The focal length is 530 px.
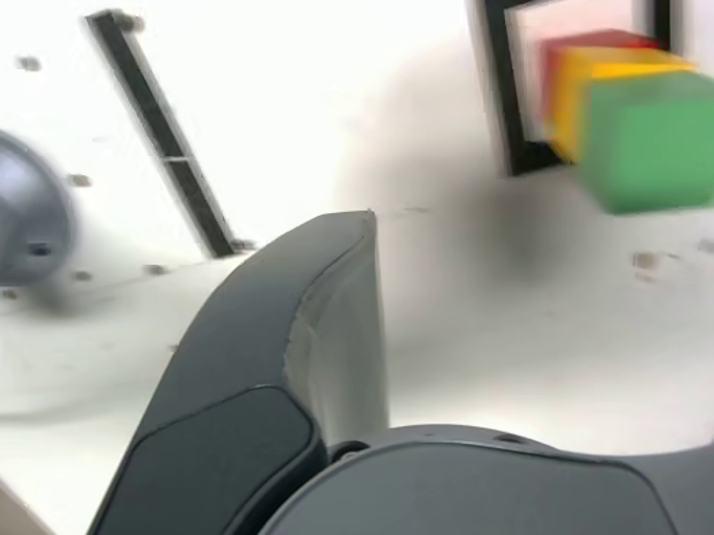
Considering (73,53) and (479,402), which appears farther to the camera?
(479,402)

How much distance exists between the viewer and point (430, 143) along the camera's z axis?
29.6cm

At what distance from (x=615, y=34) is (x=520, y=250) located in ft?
0.429

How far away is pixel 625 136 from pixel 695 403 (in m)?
0.311

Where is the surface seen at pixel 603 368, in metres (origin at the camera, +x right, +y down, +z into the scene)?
(0.177, 0.073, 0.375)

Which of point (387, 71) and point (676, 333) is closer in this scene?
point (387, 71)

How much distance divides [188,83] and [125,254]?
0.122 m

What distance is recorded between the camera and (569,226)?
1.047 ft

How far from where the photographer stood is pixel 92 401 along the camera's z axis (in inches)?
16.33

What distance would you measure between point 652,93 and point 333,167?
17.5cm

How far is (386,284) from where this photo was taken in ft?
1.137

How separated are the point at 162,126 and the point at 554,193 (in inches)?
9.00

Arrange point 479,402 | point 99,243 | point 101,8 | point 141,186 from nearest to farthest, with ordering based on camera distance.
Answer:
point 101,8 < point 141,186 < point 99,243 < point 479,402

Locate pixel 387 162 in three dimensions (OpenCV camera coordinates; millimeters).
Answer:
(18, -60, 303)

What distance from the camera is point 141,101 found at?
0.291 metres

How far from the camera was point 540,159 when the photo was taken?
11.75 inches

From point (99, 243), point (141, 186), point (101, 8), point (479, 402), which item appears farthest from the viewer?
point (479, 402)

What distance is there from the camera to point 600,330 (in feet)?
1.177

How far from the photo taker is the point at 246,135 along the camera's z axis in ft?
0.981

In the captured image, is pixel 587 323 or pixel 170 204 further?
pixel 587 323

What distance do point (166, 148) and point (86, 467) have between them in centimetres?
31.1

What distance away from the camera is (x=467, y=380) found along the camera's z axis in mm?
387

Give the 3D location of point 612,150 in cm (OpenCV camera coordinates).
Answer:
(8.5, -3.9, 17.3)
